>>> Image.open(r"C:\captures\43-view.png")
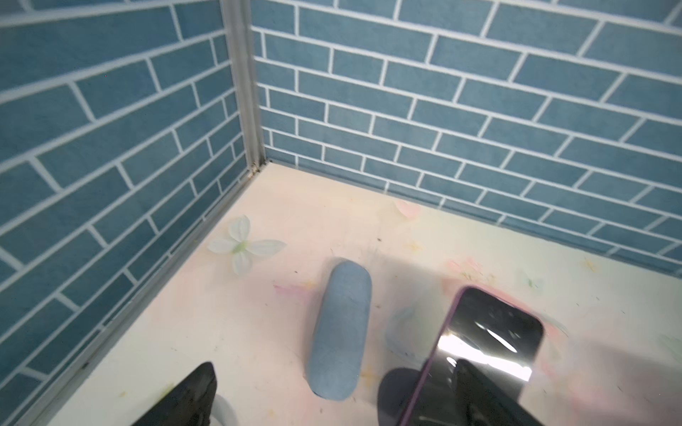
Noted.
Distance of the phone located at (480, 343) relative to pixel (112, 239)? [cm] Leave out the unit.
42.7

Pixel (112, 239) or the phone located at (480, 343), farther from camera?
pixel (112, 239)

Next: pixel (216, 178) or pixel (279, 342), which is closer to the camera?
pixel (279, 342)

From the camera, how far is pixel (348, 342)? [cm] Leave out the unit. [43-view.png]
27.3

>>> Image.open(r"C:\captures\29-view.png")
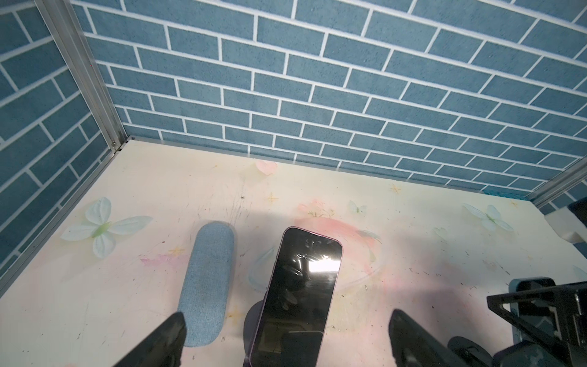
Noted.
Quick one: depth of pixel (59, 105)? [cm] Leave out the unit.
36.6

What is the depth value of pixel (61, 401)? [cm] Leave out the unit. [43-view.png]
26.9

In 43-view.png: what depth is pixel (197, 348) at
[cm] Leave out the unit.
28.2

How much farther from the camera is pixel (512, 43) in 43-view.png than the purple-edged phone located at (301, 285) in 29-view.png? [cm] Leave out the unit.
10.0

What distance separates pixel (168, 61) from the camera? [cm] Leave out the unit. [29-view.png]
39.3

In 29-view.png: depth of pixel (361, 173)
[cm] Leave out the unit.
57.2

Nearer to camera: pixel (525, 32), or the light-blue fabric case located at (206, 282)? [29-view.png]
light-blue fabric case located at (206, 282)

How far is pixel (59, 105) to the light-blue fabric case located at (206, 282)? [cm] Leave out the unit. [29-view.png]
40.4

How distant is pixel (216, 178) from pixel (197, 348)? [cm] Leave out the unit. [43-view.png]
30.5

